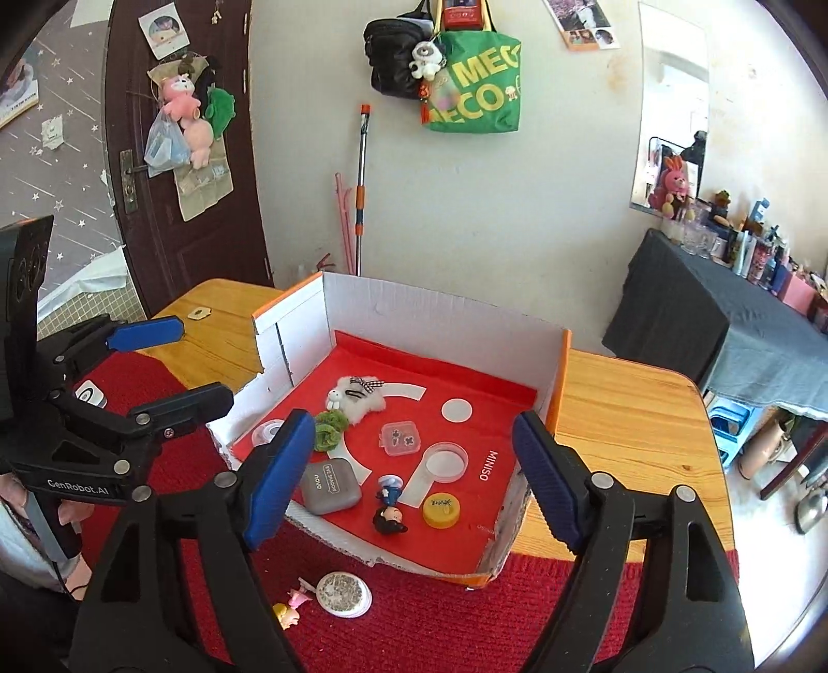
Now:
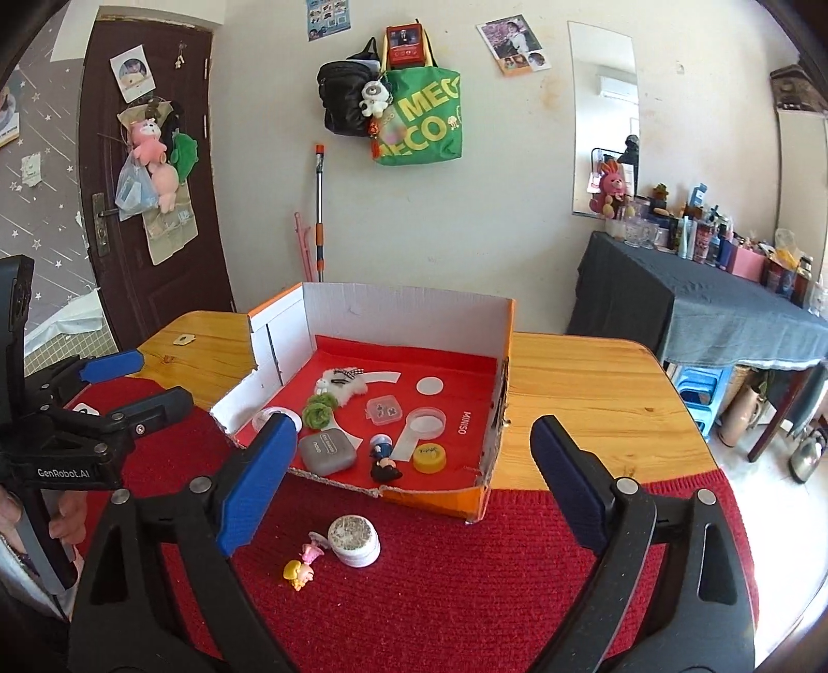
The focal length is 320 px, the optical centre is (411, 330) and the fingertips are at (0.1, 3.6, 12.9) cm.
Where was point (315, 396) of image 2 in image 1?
[325, 412]
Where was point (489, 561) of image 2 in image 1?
[481, 632]
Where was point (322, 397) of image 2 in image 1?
[332, 416]
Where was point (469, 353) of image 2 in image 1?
[507, 378]
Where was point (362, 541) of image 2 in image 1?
[351, 603]
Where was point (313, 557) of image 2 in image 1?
[301, 601]
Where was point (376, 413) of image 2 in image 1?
[391, 441]
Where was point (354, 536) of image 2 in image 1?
[343, 597]
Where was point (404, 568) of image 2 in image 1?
[393, 626]
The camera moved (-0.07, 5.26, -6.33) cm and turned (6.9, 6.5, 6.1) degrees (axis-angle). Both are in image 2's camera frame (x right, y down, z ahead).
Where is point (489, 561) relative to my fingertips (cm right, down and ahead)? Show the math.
Same point in image 1: (481, 632)
Lens distortion: too large to triangulate
Depth by eye ~ 19.0 cm
Right of the camera ~ 5.9 cm
Down from the camera ~ 17.5 cm
From the fingertips = (right, down, depth) - fingertips = (5.9, 17.5, 19.0) - (0.1, 3.6, 12.9) = (5.8, 13.9, 6.1) cm
Would the fingertips close on that exact spot? no
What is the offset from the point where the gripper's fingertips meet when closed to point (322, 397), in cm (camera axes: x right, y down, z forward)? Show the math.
Same point in image 1: (332, 416)
Lens distortion: small
With the camera's turn undone = (332, 416) rotated by (-6.9, -6.5, -6.1) degrees = (300, 473)
Parallax in y = 473 - 397 = 76 px
Pixels from centre = 473 - 330 = 143 px
Depth = (focal length * move down - pixels from centre * move ahead) / parallax = (320 * 5.26 - 143 * (-6.33)) / 76 = (1683.2 - (-905.19)) / 76 = 2588.39 / 76 = 34.1 cm
Right of the camera ~ -9.9 cm
Down from the camera ~ 7.4 cm
From the fingertips = (right, down, depth) - fingertips = (-9.9, 7.4, 34.1) - (0.1, 3.6, 12.9) = (-10.0, 3.8, 21.2) cm
Would the fingertips close on that exact spot? no
